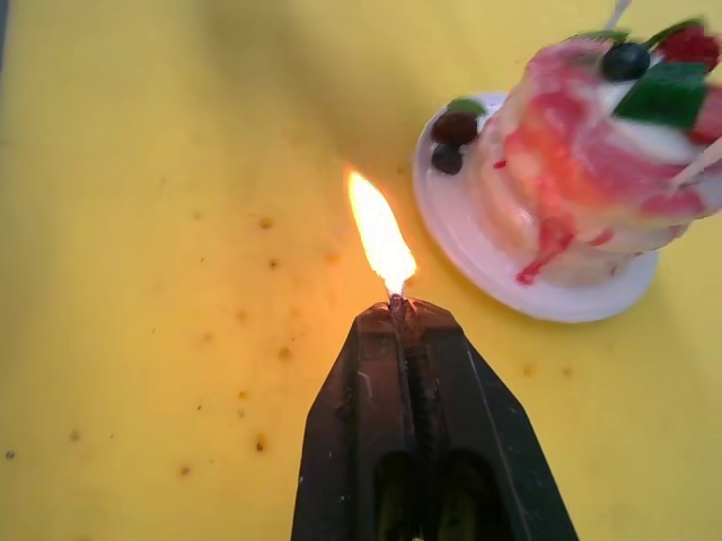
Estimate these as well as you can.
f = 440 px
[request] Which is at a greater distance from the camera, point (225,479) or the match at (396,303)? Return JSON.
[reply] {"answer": "point (225,479)"}
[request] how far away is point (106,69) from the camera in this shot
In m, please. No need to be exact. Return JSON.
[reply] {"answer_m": 0.19}
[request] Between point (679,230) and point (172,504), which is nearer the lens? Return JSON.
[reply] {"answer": "point (172,504)"}
